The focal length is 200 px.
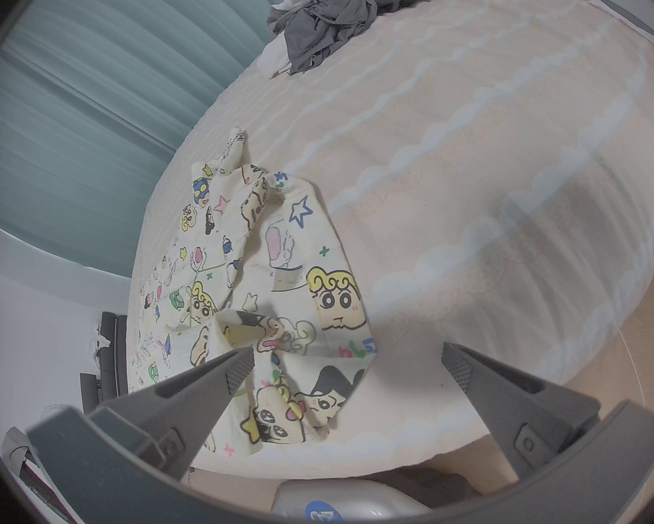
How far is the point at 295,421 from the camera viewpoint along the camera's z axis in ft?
0.337

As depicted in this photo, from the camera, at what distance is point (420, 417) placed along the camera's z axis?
0.281 feet

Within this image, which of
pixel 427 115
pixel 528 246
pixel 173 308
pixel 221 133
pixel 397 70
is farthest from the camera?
pixel 221 133

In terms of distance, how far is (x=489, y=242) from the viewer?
0.086 m

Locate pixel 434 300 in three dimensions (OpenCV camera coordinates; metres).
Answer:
(0.056, 0.021, 0.096)

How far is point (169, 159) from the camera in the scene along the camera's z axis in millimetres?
1177

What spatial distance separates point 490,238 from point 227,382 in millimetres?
142

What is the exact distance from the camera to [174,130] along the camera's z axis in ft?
3.425

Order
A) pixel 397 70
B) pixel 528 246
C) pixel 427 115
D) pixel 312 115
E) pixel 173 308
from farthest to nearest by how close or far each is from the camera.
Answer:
pixel 173 308 > pixel 312 115 > pixel 397 70 > pixel 427 115 > pixel 528 246

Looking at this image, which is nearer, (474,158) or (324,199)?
(474,158)

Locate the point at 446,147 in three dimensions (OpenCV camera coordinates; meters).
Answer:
(0.080, -0.077, 0.109)

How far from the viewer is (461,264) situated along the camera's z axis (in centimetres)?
9.2

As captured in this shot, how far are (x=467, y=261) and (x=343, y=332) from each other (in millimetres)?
81

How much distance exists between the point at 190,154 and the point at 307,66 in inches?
22.65

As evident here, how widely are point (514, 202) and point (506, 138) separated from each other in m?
0.050

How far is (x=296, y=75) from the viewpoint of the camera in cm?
29.0

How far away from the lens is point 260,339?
0.134 metres

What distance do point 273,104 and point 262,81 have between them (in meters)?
0.266

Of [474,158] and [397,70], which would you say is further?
[397,70]

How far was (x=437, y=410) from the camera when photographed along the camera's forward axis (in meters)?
0.082

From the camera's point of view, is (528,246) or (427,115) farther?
(427,115)

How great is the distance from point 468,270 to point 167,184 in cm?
108.8

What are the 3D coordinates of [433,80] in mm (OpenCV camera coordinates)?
(94, -164, 125)
